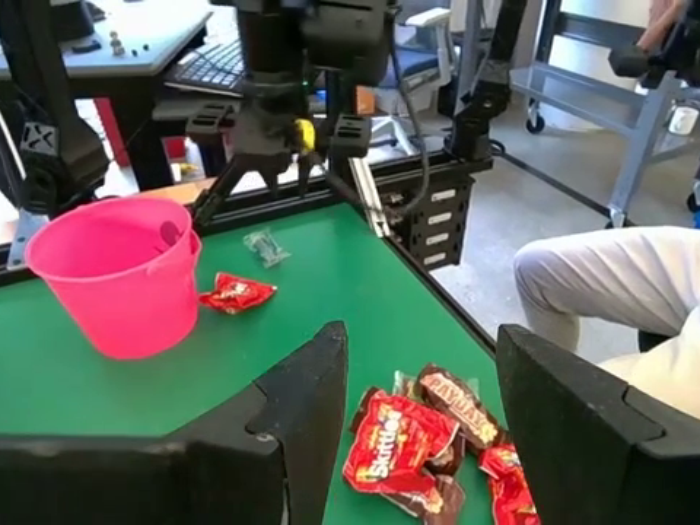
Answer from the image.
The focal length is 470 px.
<question>What distance separates pixel 448,91 from the camera?
1. 112 inches
2. 76 inches</question>
<answer>1</answer>
<question>Depth estimate for pixel 136,355, please.
1. 11 inches
2. 32 inches
3. 19 inches</question>
<answer>3</answer>
<question>What's the z-distance of pixel 468,137 from the camera?
1. 50 inches
2. 18 inches
3. 30 inches</question>
<answer>3</answer>
<question>depth of pixel 614,136
1. 42 inches
2. 190 inches
3. 69 inches
4. 115 inches</question>
<answer>4</answer>
<question>Tell me how far into the scene pixel 304,32 sits, measured from the camera.
1. 15 inches
2. 28 inches</question>
<answer>1</answer>
<question>i need the depth for pixel 515,371
1. 2 inches
2. 3 inches</question>
<answer>2</answer>
<question>Less than 30 inches between the lens and pixel 191,312?
1. No
2. Yes</question>
<answer>2</answer>
